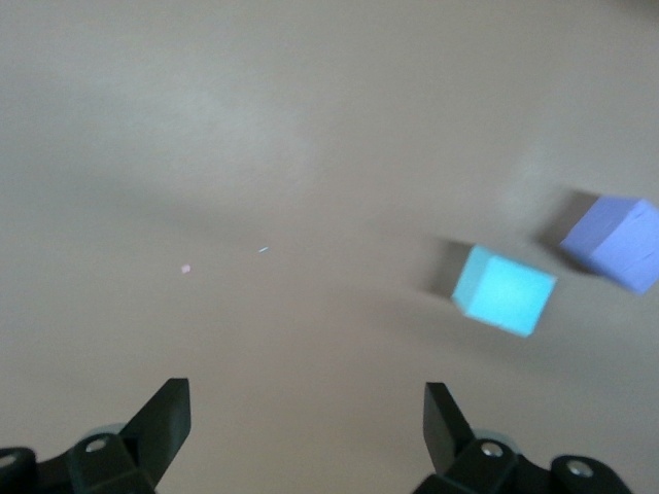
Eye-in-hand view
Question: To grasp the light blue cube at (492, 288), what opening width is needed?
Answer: 0.080 m.

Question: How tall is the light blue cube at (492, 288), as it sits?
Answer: 0.059 m.

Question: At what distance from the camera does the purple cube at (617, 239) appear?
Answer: 0.345 m.

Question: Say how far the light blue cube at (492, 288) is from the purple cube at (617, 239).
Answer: 0.114 m.

